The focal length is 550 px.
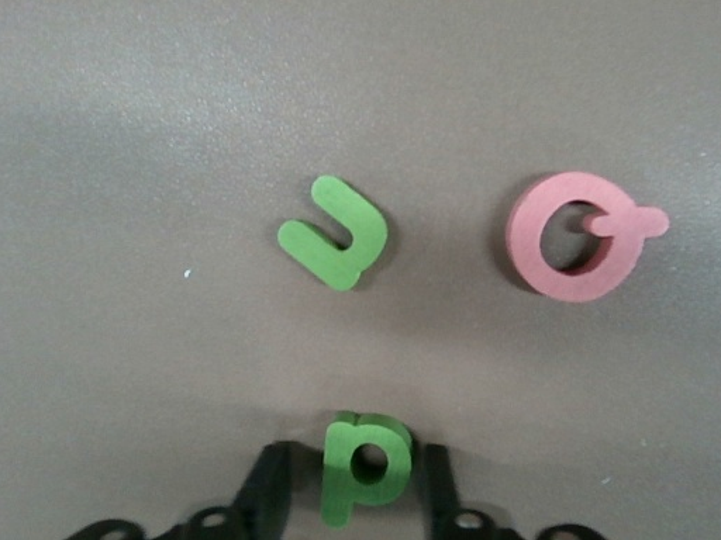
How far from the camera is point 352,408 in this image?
153 millimetres

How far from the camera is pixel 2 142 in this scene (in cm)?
15.3

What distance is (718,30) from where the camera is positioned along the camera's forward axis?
0.431 feet

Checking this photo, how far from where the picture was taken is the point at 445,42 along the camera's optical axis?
0.138 metres

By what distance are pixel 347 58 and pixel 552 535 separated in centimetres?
12.1

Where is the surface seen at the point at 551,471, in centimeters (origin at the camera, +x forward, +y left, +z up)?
(15.0, -5.4, -5.7)

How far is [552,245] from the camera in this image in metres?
0.141

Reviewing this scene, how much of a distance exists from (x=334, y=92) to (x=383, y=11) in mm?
23

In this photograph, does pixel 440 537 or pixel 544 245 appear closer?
pixel 440 537

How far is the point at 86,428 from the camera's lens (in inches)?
6.37

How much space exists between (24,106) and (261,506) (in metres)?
0.122

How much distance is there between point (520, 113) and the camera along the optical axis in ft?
0.455

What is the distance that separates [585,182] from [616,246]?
0.018m

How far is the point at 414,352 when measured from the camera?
14.9 cm

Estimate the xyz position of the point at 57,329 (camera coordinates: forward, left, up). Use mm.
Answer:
(159, 87, -17)

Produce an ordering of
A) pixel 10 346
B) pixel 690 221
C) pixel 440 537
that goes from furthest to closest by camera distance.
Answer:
pixel 10 346
pixel 690 221
pixel 440 537

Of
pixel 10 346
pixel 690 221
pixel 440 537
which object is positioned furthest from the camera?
pixel 10 346

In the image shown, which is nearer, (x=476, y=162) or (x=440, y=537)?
(x=440, y=537)

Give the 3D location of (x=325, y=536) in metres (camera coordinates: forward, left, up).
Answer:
(0.159, 0.010, -0.079)

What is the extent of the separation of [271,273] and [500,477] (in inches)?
3.41

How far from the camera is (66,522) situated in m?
0.167

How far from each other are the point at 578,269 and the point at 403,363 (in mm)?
53
